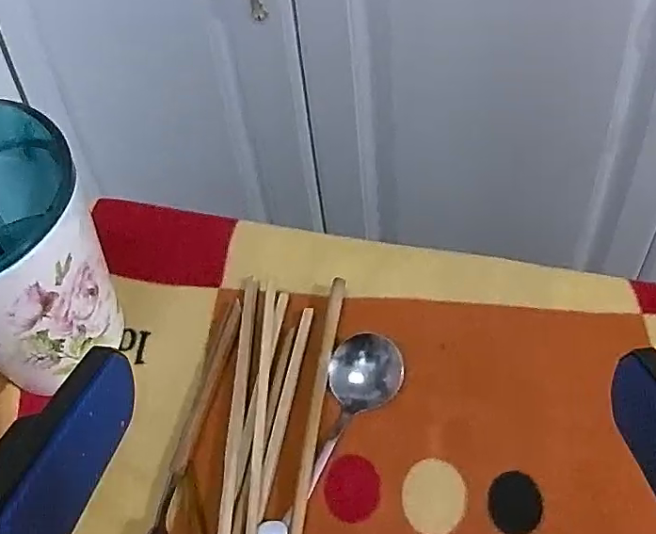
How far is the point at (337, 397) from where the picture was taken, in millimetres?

about 305 millimetres

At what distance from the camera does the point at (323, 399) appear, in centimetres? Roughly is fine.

about 30 centimetres

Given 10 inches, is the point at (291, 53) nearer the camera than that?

no

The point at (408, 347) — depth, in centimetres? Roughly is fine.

about 33 centimetres

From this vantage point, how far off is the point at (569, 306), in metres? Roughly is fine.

about 0.33 metres

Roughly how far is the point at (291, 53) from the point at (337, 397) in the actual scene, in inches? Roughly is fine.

about 17 inches

